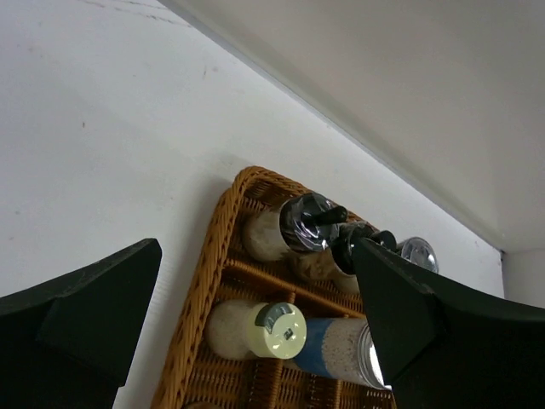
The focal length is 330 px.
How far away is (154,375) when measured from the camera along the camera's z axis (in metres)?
0.325

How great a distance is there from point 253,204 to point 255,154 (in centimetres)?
8.2

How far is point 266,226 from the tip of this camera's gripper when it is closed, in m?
0.234

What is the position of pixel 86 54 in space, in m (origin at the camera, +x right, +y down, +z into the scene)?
(-0.208, -0.178, 0.379)

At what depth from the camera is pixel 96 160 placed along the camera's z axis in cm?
35.2

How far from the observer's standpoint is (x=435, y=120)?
1.814 ft

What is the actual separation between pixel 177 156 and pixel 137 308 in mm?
303

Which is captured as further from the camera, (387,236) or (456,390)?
(387,236)

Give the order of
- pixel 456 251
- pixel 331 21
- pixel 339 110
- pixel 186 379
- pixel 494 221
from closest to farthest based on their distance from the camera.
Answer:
pixel 186 379 → pixel 331 21 → pixel 339 110 → pixel 456 251 → pixel 494 221

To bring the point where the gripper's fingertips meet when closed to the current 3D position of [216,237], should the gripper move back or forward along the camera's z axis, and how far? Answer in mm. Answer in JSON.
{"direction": "forward", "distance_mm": 191}

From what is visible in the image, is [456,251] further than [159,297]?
Yes

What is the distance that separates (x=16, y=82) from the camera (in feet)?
1.087

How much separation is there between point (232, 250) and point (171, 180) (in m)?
0.110

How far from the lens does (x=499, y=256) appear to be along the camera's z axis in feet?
2.610

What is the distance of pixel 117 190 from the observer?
35.6cm

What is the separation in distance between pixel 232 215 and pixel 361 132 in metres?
0.371

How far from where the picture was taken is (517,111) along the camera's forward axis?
0.493m

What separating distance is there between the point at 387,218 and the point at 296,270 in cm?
25.2

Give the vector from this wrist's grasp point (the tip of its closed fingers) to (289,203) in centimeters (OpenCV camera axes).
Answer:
(2.8, -2.3, 19.2)

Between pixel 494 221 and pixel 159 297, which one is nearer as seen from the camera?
pixel 159 297

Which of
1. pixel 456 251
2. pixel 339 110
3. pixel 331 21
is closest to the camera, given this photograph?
pixel 331 21

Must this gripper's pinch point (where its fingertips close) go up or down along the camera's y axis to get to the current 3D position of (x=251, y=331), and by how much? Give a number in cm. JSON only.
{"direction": "down", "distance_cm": 8.9}

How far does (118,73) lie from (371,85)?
1.221 feet

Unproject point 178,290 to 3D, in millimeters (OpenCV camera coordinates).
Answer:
(-96, 88, 361)

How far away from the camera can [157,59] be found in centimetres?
42.9

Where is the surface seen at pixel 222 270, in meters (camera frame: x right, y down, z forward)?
(-0.046, 0.065, 0.354)

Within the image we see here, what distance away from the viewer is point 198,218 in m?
0.398
